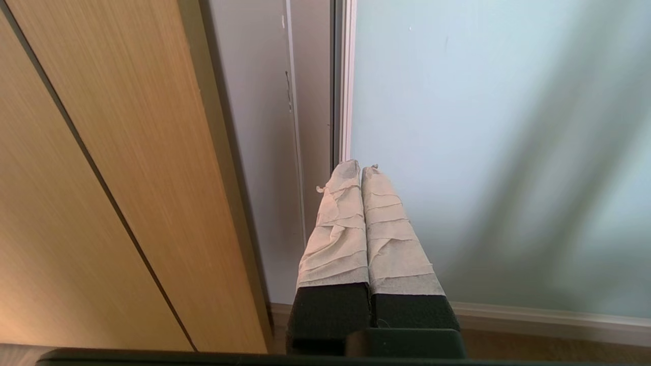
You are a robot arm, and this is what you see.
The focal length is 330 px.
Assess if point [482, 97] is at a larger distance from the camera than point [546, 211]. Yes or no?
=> No
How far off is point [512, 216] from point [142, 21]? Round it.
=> Approximately 60 centimetres
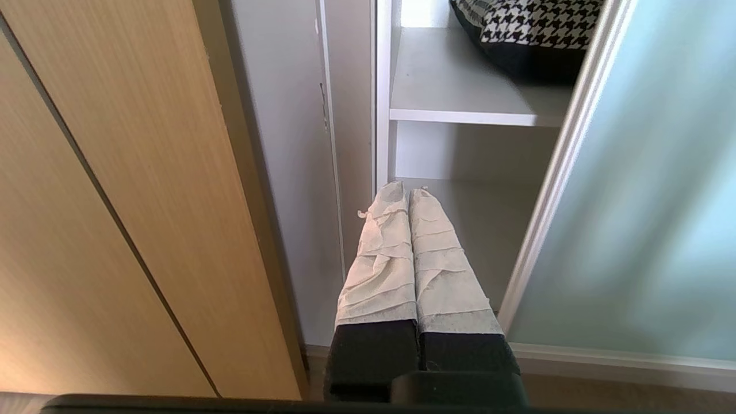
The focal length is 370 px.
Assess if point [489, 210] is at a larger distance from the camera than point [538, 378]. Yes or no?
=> Yes
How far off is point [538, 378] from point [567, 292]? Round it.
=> Approximately 25 centimetres
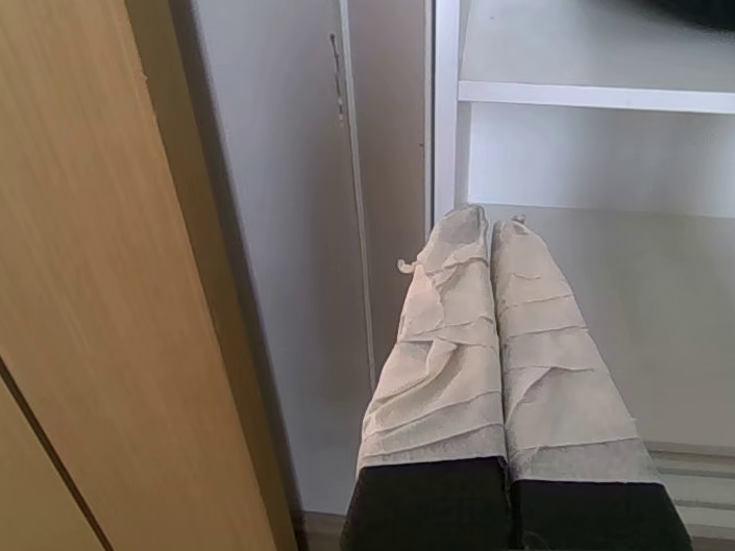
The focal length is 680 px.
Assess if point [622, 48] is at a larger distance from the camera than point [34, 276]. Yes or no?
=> Yes
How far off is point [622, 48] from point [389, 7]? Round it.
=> Approximately 26 centimetres
